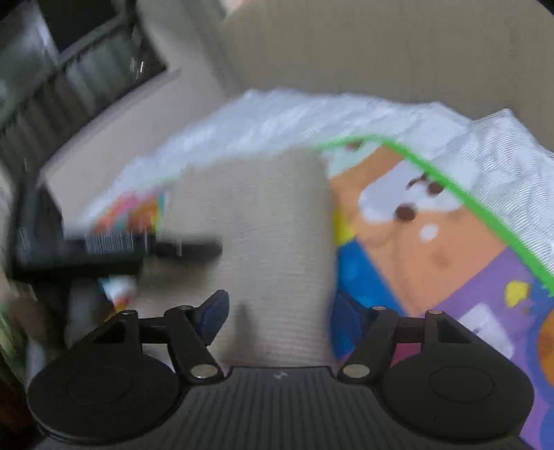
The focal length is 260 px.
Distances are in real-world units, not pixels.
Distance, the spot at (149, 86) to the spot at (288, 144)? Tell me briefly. Roughly 1.416 metres.
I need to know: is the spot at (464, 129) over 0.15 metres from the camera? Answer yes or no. yes
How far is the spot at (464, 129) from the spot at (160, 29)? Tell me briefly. It's about 1.727 metres.
